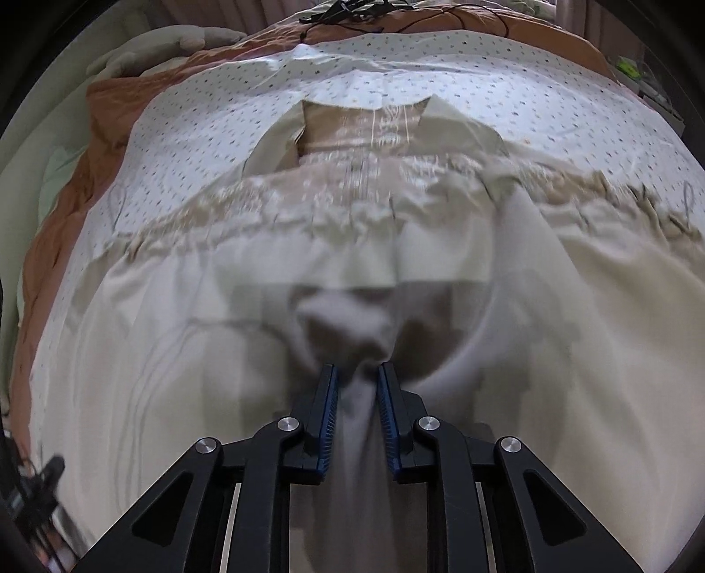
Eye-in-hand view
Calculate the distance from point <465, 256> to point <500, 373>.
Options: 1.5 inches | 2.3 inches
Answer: 2.3 inches
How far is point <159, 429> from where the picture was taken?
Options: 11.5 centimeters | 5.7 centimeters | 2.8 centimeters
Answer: 11.5 centimeters
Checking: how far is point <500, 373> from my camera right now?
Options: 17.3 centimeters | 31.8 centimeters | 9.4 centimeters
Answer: 9.4 centimeters
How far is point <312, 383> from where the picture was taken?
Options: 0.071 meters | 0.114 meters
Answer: 0.114 meters
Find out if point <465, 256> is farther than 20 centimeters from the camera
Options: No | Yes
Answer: No
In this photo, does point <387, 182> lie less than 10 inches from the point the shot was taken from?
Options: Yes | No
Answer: Yes
